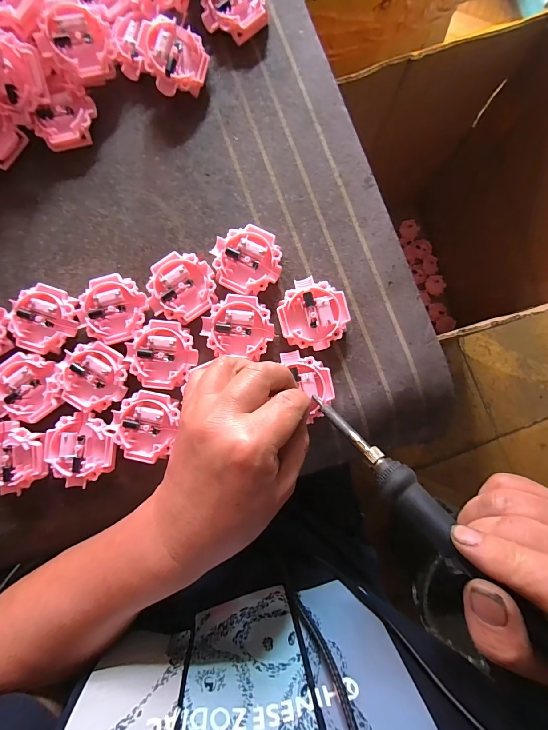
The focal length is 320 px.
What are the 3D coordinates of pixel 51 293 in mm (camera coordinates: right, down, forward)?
(-174, -56, 252)

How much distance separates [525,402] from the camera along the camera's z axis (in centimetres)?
90.5

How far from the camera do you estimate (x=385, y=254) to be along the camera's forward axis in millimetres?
260

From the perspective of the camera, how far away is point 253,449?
0.167m

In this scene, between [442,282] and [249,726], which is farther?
[442,282]

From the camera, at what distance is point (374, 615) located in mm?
246

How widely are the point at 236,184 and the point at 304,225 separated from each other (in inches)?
2.63

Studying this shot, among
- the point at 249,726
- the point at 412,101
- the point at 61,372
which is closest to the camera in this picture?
the point at 249,726

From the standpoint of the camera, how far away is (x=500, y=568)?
0.462 feet

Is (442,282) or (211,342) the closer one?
(211,342)

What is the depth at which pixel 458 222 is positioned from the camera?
31.85 inches

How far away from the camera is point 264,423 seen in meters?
0.178

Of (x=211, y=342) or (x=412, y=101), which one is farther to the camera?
(x=412, y=101)

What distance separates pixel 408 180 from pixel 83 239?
3.098ft

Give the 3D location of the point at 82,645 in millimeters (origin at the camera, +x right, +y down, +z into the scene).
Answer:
(-126, 185, 212)

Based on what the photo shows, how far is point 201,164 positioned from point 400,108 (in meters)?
0.823

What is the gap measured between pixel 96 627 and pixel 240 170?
0.350 m

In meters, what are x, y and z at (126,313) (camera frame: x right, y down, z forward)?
(-0.117, -0.041, 0.257)

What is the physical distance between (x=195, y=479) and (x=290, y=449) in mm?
62

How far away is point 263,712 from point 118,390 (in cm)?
23.0

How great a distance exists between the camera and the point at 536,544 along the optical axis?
0.146 metres

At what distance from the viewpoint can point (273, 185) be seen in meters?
0.268

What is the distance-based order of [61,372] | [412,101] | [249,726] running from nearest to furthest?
[249,726], [61,372], [412,101]
